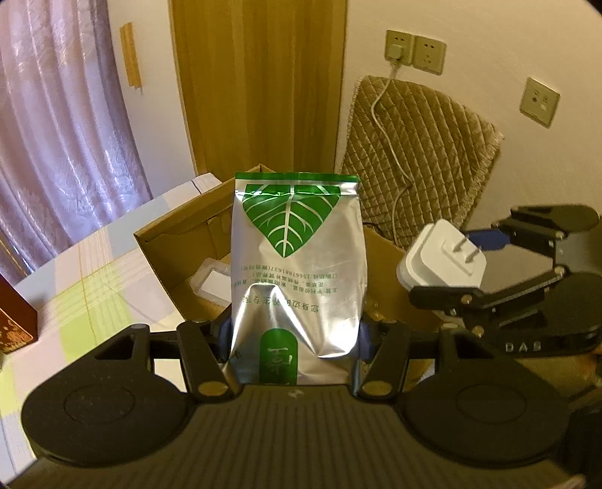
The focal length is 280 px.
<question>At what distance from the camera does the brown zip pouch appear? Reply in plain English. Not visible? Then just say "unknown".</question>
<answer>unknown</answer>
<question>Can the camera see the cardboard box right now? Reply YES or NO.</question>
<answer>YES</answer>
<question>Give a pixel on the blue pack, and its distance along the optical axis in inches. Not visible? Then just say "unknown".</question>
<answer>unknown</answer>
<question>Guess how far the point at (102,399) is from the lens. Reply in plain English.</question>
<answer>The picture puts the point at (102,399) at a depth of 1.8 in.</answer>
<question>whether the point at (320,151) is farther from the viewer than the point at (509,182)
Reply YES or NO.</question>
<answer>YES</answer>
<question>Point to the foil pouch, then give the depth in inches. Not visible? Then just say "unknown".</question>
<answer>(297,263), 5.3 in</answer>
